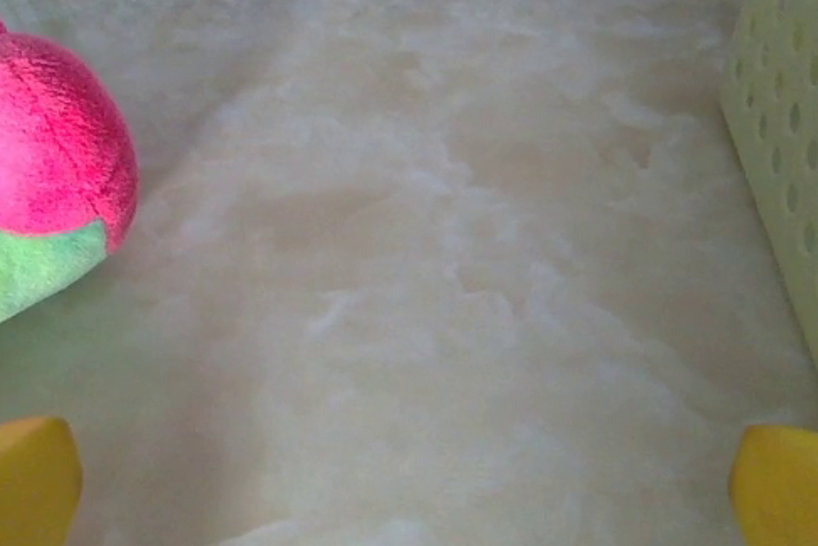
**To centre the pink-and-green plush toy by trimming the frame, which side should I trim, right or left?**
right

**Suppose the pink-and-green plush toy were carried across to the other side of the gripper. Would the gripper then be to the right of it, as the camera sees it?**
no

